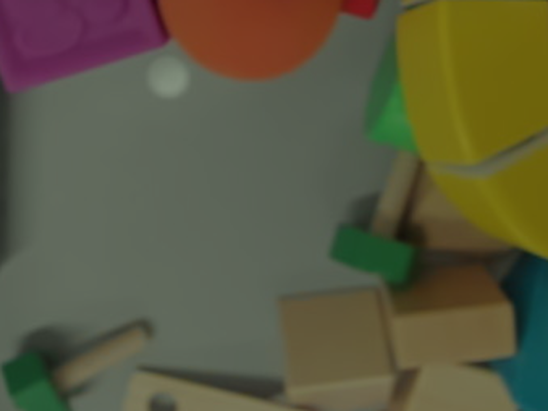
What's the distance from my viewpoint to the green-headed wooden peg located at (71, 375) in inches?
Around 13.1 inches.
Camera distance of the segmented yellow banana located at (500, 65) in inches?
Looks like 9.7 inches.
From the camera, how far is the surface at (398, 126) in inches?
Estimated at 11.3 inches.
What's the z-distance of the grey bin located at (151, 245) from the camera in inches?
Estimated at 13.1 inches.
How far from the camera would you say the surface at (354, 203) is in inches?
It's roughly 13.0 inches from the lens.
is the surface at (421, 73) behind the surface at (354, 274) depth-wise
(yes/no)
No.
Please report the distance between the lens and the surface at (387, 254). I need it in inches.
Its depth is about 12.1 inches.
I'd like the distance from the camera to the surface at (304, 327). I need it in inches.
Its depth is about 13.3 inches.
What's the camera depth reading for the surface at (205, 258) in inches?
13.2 inches.
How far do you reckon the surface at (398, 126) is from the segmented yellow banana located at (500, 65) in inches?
It's about 1.9 inches.
